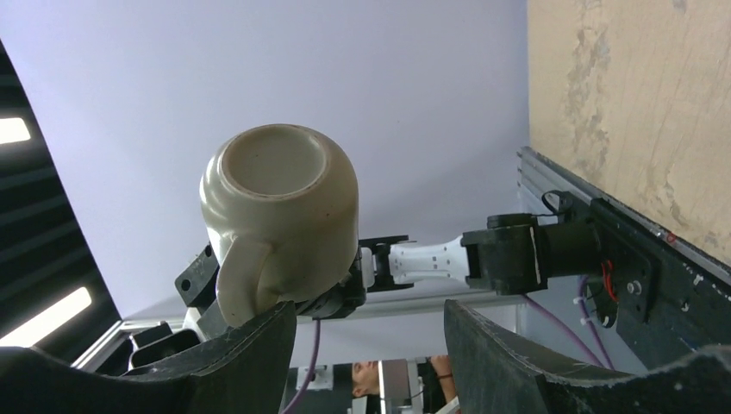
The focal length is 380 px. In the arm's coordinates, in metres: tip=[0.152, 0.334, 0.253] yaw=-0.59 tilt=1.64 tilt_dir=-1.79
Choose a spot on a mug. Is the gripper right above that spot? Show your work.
Mug: pixel (278, 181)
Spot straight below the gripper: right of the picture
Error right in the picture ≈ -0.034 m
Error up in the picture ≈ -0.039 m
Picture right, in the arm's axes = (cos(yaw), sin(yaw)) = (cos(-0.59), sin(-0.59)) = (0.831, -0.556)
Picture up, in the arm's axes = (-sin(yaw), cos(yaw)) = (0.556, 0.831)
Move = error right × picture right + error up × picture up = -0.034 × (0.831, -0.556) + (-0.039) × (0.556, 0.831) = (-0.050, -0.014) m
New position = tip + move = (0.152, 0.334) + (-0.050, -0.014) = (0.102, 0.320) m
Distance to move = √((-0.050)² + (-0.014)²) = 0.052 m
Lined up (within 0.02 m)? 0.052 ≥ 0.02, so no
